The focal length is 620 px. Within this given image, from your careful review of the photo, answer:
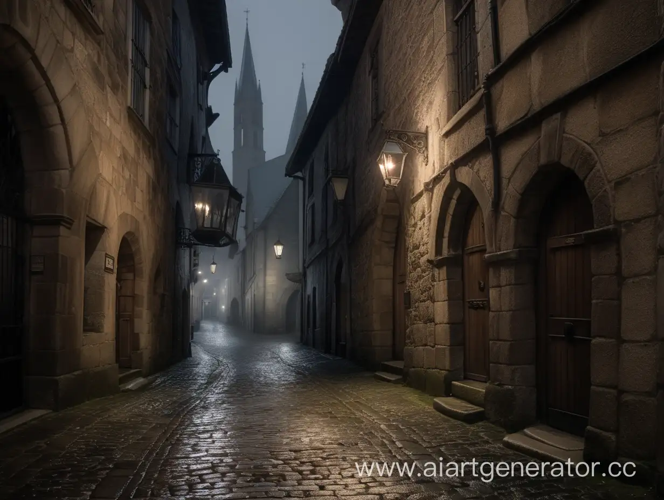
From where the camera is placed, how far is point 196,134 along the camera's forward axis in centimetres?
1781

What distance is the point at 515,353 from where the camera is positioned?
5.77 metres

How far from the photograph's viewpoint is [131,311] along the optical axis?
10125 mm

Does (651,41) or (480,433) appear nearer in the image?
(651,41)

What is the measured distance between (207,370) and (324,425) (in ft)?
22.1

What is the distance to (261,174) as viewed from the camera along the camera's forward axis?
40.5m

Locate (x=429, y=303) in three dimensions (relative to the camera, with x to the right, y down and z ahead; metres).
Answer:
(1.34, 0.74, 8.53)

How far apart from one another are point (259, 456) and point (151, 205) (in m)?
7.25

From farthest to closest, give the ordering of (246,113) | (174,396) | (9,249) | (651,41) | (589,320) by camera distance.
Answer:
(246,113), (174,396), (9,249), (589,320), (651,41)

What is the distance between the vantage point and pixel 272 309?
31.2 metres

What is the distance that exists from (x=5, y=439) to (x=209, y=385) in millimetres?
4635

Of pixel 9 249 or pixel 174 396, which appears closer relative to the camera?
pixel 9 249

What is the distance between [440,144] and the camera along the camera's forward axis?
26.6ft

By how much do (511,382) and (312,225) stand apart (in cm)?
1611

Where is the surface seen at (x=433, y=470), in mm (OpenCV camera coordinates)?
(725, 1579, 4453)

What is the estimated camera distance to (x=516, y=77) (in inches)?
231

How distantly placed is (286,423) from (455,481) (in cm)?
244

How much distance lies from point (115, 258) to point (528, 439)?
6.10 meters

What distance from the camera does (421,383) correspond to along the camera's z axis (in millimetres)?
8641

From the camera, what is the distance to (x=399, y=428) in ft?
19.5

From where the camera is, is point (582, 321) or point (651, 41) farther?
point (582, 321)

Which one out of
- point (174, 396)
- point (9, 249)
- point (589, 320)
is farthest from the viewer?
point (174, 396)

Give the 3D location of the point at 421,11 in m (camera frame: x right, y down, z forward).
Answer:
(1.31, -3.49, 9.09)
